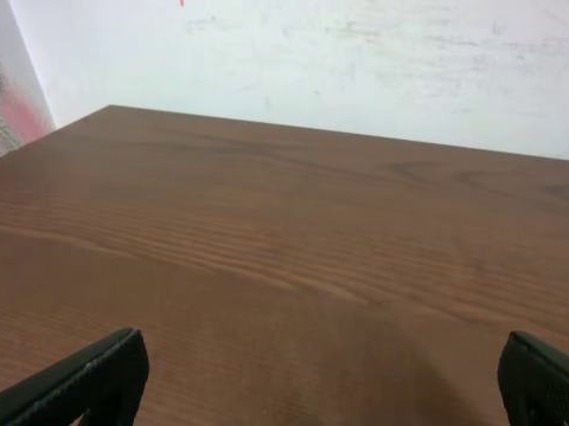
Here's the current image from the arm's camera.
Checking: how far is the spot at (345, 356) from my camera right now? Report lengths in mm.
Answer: about 277 mm
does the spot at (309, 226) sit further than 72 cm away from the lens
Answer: no
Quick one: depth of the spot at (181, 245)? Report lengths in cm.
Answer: about 39.1 cm
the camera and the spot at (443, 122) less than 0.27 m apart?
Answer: no
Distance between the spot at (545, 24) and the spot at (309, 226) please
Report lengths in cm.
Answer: about 42.4 cm
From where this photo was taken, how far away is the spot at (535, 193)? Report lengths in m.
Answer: about 0.456 m
